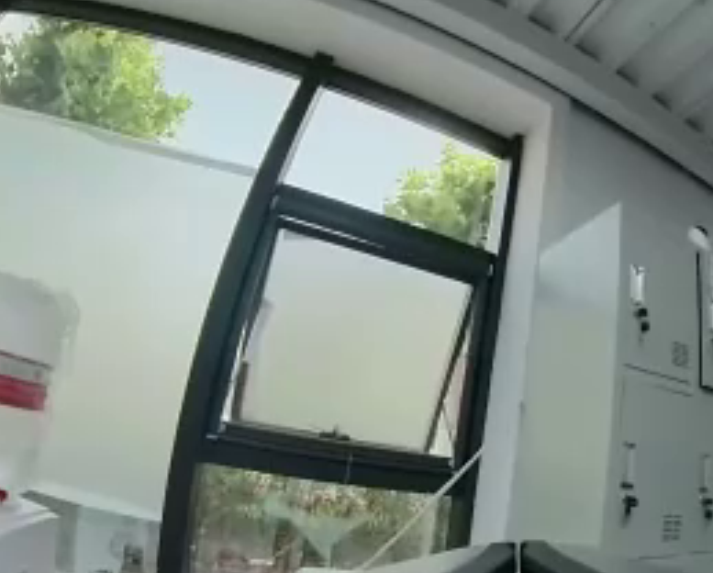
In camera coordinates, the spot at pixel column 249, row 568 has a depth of 128.2 cm.
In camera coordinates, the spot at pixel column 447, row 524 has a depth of 135.4 cm.
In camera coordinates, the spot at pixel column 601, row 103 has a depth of 161.9 cm.
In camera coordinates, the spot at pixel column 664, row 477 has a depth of 71.7 cm.
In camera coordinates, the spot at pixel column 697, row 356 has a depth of 83.7 cm.
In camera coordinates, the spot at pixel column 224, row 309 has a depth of 139.3 cm.
